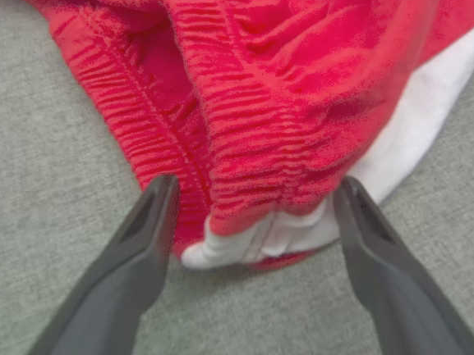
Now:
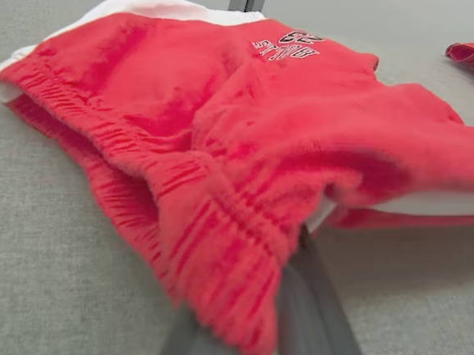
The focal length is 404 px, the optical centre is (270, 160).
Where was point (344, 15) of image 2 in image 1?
out of view
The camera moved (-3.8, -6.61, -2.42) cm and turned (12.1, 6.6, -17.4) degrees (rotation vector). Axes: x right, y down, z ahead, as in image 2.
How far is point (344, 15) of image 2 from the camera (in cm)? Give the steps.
In image 1: out of view, so can't triangulate
Depth ~ 76.6 cm
